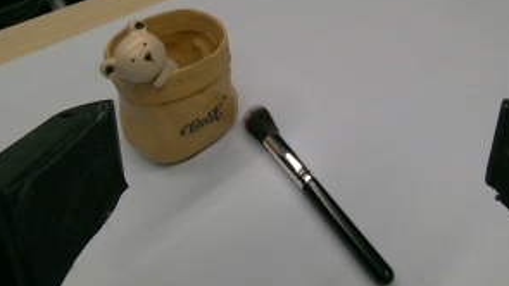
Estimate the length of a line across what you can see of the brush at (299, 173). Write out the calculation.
Real span: about 14.4 cm
Edges: (249, 110), (387, 285)
Span in the image = sqrt((387 - 249)^2 + (285 - 110)^2) = 223 px
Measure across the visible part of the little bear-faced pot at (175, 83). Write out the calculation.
Real span: about 9.8 cm
Edges: (150, 16), (201, 151)
Span in the image = sqrt((201 - 150)^2 + (151 - 16)^2) = 144 px
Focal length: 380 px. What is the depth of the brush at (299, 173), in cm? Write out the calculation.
Depth = focal length * real span / span in the image = 380 * 14.4 / 223 = 24.5 cm
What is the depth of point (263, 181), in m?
0.248
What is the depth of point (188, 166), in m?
0.257
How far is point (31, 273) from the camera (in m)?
0.062
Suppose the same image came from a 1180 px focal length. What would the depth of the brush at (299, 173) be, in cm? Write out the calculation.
Depth = focal length * real span / span in the image = 1180 * 14.4 / 223 = 76.2 cm
